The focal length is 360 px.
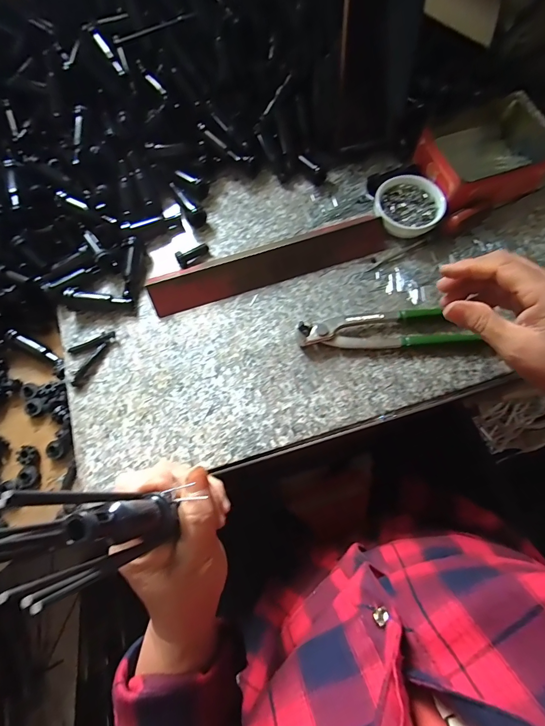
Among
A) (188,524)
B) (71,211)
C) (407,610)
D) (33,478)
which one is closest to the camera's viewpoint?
(188,524)

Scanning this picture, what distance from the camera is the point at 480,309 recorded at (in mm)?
268

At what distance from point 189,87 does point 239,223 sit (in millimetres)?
167

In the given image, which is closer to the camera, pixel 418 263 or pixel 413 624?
pixel 413 624

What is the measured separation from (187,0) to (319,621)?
0.646m

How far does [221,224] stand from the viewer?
1.380 feet

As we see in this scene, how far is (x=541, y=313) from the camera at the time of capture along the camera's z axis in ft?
0.795

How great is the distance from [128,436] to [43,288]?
0.596ft

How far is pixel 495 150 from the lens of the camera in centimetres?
45.7

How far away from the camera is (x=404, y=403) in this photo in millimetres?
343

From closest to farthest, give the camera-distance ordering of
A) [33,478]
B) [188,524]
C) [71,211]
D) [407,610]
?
[188,524]
[407,610]
[33,478]
[71,211]

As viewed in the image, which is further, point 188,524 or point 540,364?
point 540,364

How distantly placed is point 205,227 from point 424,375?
0.291m

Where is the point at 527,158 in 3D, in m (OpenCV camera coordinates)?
(0.302, -0.243, 0.423)

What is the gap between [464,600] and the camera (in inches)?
8.33

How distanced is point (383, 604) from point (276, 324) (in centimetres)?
25.3

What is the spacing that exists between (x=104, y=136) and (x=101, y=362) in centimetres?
25.4

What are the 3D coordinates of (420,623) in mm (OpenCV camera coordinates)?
(91, 160, 218)

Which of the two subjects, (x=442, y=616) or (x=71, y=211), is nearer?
(x=442, y=616)

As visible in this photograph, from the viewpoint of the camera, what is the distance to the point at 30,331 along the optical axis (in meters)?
0.396

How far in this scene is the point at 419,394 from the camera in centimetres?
34.6

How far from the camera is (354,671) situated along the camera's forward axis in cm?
21.6

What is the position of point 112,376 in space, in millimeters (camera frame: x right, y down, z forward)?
(-162, 14, 360)
